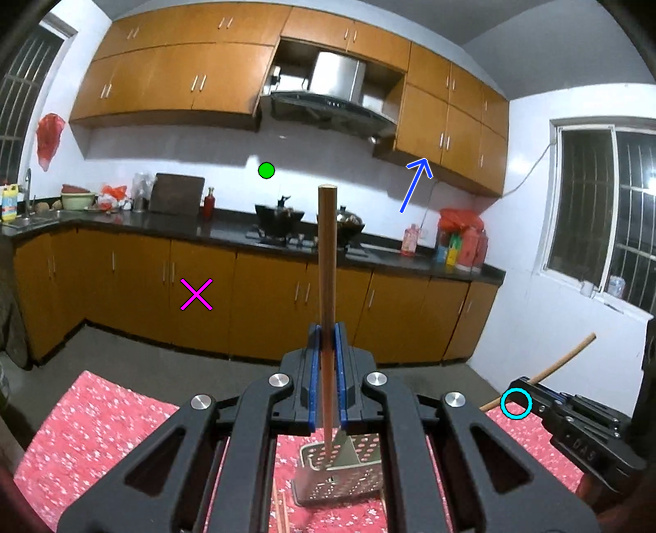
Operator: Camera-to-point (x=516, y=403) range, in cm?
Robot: About 13 centimeters.
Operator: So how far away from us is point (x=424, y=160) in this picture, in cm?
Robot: The depth is 158 centimeters.
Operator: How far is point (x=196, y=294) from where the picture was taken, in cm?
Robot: That's 125 centimeters.
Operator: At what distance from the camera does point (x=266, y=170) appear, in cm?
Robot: 169 centimeters from the camera.
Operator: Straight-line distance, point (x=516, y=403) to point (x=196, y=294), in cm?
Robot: My estimate is 141 centimeters.
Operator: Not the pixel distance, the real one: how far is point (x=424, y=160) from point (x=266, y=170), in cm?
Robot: 113 centimeters
